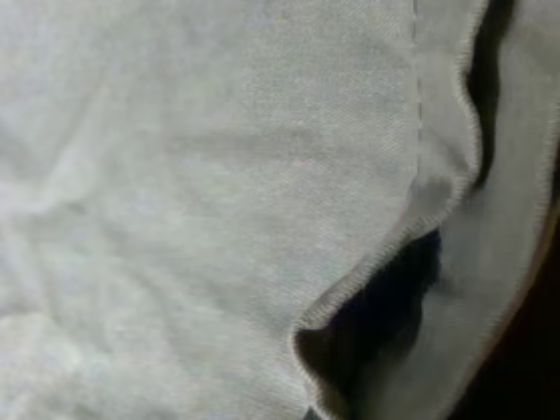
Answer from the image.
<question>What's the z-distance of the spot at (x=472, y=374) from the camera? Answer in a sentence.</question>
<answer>The camera is separated from the spot at (x=472, y=374) by 8.6 cm.</answer>
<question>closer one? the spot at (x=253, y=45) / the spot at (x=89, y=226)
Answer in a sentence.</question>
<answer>Comparing how far the spot at (x=253, y=45) and the spot at (x=89, y=226) are from the camera, the nearer is the spot at (x=253, y=45).</answer>
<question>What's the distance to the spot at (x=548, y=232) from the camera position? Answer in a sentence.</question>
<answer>The camera is separated from the spot at (x=548, y=232) by 8.3 cm.</answer>
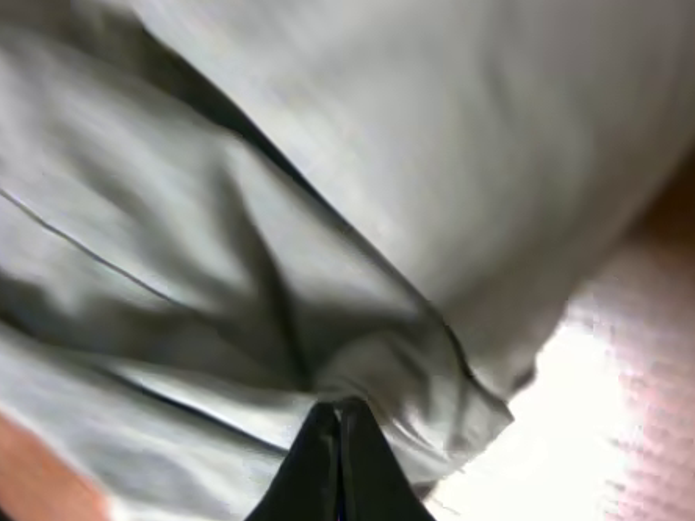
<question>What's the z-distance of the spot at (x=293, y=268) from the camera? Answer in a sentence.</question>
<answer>The camera is separated from the spot at (x=293, y=268) by 12.2 cm.</answer>
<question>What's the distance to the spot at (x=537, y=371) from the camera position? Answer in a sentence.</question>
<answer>The camera is separated from the spot at (x=537, y=371) by 11.3 cm.</answer>
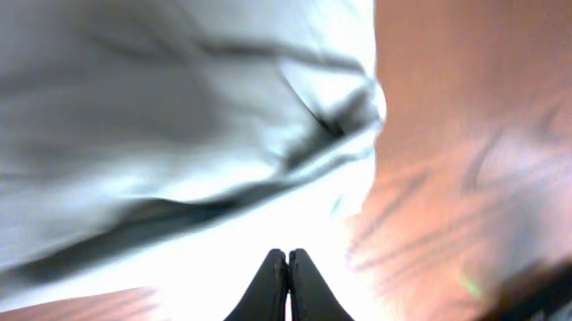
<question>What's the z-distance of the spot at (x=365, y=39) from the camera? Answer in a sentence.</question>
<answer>The camera is separated from the spot at (x=365, y=39) by 20.2 cm.</answer>
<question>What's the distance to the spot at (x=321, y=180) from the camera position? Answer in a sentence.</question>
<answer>The camera is separated from the spot at (x=321, y=180) by 21.0 cm.</answer>
